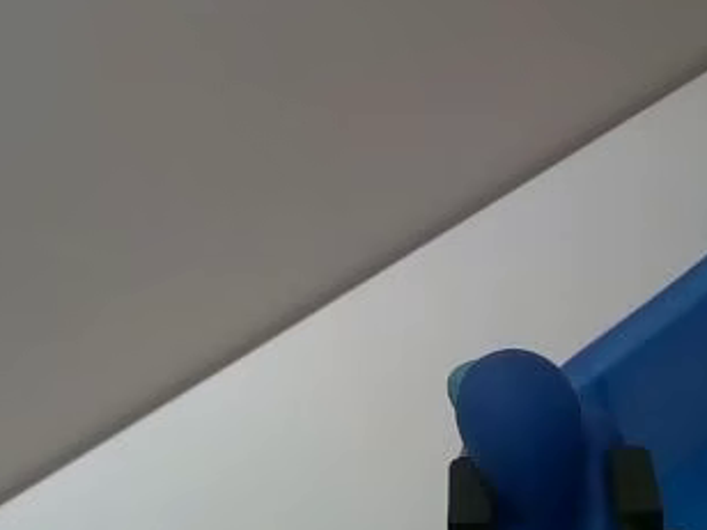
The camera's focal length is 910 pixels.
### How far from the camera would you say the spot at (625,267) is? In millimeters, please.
roughly 443mm

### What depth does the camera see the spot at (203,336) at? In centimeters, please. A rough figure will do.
roughly 50cm

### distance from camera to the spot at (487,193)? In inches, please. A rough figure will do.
roughly 21in

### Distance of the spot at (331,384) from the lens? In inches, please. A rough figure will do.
roughly 18in

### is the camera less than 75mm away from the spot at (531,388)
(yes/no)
no

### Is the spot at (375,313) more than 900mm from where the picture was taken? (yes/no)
no

